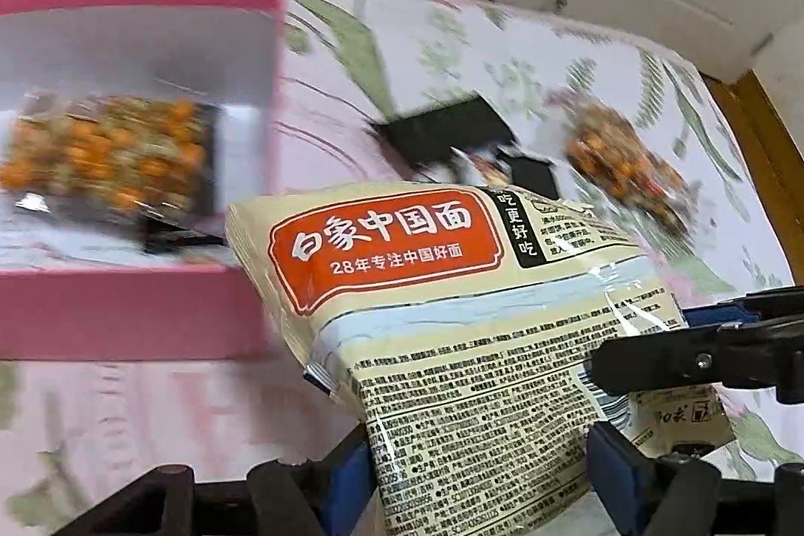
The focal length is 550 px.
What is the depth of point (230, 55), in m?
0.33
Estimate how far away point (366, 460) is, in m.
0.13
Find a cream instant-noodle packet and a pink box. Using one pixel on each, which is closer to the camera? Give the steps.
Cream instant-noodle packet: at (445, 321), depth ≈ 16.1 cm
Pink box: at (68, 314), depth ≈ 20.9 cm
Comparison: 16.1 < 20.9
Answer: cream instant-noodle packet
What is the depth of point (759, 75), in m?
1.66
